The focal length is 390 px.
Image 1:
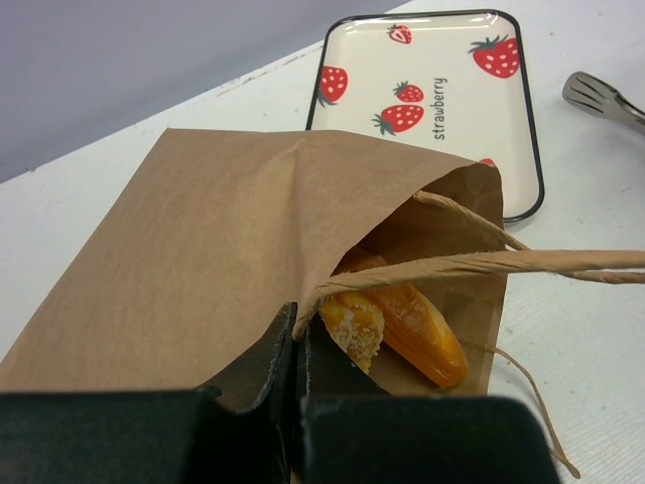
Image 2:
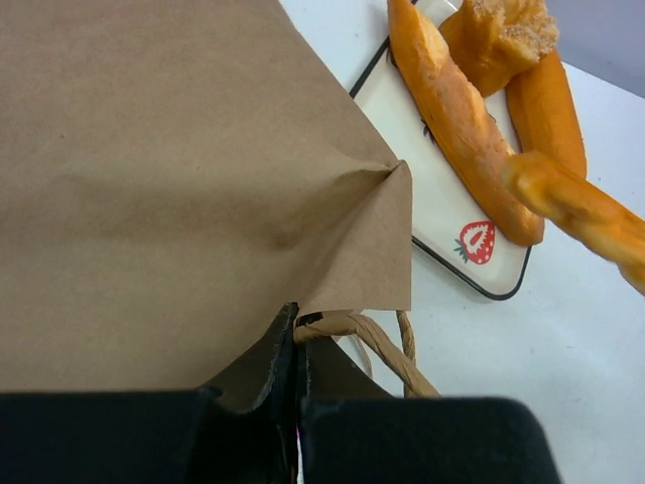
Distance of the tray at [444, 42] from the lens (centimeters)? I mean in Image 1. 55cm
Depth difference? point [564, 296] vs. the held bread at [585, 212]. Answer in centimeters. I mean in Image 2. 25cm
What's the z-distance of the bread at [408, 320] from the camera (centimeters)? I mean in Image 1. 30cm
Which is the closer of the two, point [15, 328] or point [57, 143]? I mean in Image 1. point [15, 328]
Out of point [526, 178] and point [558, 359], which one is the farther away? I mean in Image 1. point [526, 178]
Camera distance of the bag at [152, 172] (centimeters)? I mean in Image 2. 21cm
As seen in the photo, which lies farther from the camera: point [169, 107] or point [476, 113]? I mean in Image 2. point [476, 113]
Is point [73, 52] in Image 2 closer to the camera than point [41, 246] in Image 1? yep
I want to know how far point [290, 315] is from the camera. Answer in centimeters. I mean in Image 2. 13cm
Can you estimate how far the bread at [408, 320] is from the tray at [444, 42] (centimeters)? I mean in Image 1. 44cm
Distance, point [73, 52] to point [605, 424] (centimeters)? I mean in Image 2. 61cm
